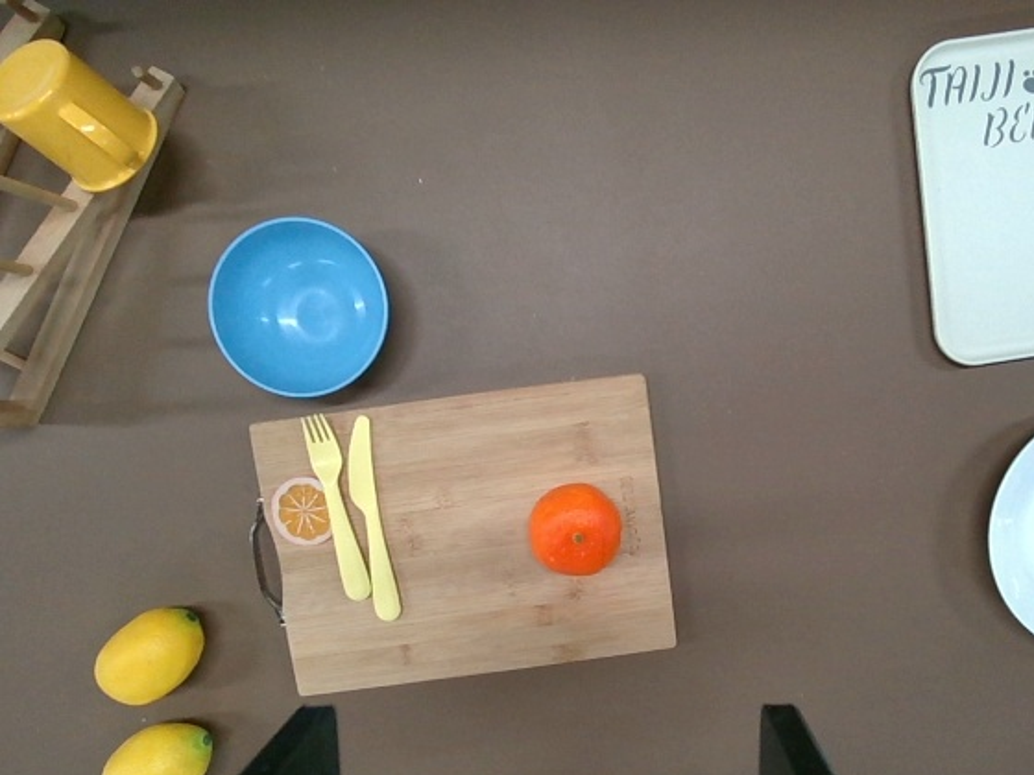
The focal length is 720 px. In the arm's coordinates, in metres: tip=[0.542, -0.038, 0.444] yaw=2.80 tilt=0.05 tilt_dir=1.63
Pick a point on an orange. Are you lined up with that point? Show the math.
Orange: pixel (577, 526)
Going straight down, the gripper lands at: (573, 453)
Error right in the image ≈ 0.002 m
Error up in the image ≈ -0.048 m
Image right, in the arm's axes = (cos(yaw), sin(yaw)) = (cos(2.80), sin(2.80)) = (-0.942, 0.335)
Image up, in the arm's axes = (-sin(yaw), cos(yaw)) = (-0.335, -0.942)
Move = error right × image right + error up × image up = 0.002 × (-0.942, 0.335) + (-0.048) × (-0.335, -0.942) = (0.014, 0.046) m
New position = tip + move = (0.542, -0.038) + (0.014, 0.046) = (0.556, 0.008) m
Length of the move = √(0.014² + 0.046²) = 0.048 m
Lined up (within 0.02 m)? 0.048 ≥ 0.02, so no
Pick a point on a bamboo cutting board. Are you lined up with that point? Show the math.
Bamboo cutting board: pixel (466, 465)
Going straight down, the gripper lands at: (573, 453)
Error right in the image ≈ -0.090 m
Error up in the image ≈ -0.009 m
Image right, in the arm's axes = (cos(yaw), sin(yaw)) = (cos(2.80), sin(2.80)) = (-0.942, 0.335)
Image up, in the arm's axes = (-sin(yaw), cos(yaw)) = (-0.335, -0.942)
Move = error right × image right + error up × image up = -0.090 × (-0.942, 0.335) + (-0.009) × (-0.335, -0.942) = (0.088, -0.022) m
New position = tip + move = (0.542, -0.038) + (0.088, -0.022) = (0.630, -0.060) m
Length of the move = √(0.088² + (-0.022)²) = 0.091 m
Lined up (within 0.02 m)? 0.091 ≥ 0.02, so no
